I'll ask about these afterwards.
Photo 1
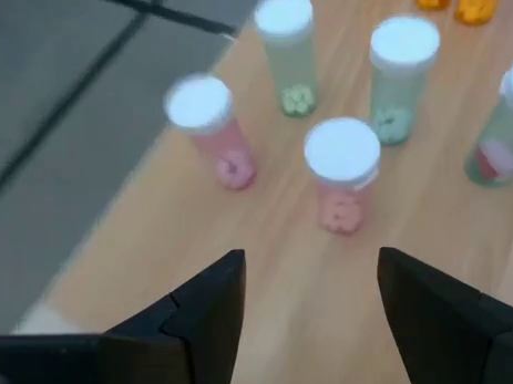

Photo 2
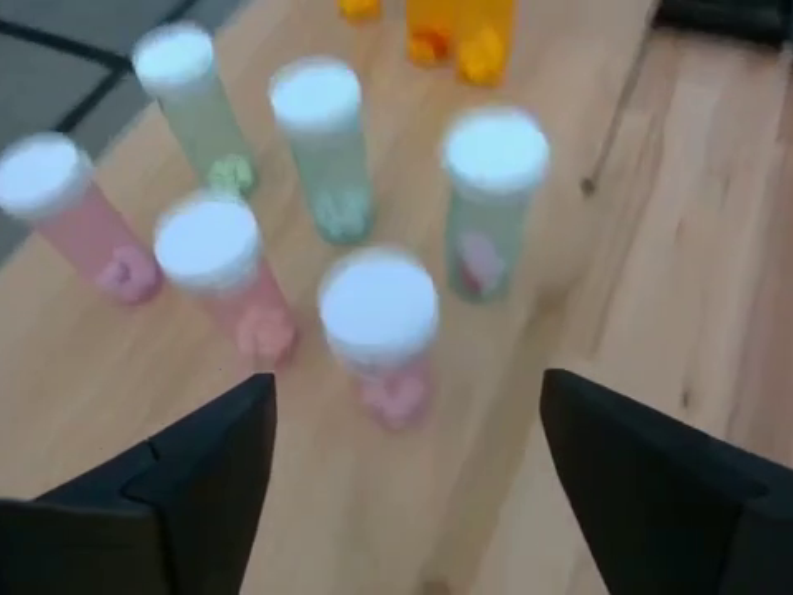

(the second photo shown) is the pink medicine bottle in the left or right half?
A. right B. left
B
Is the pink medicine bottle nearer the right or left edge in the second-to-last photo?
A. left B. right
B
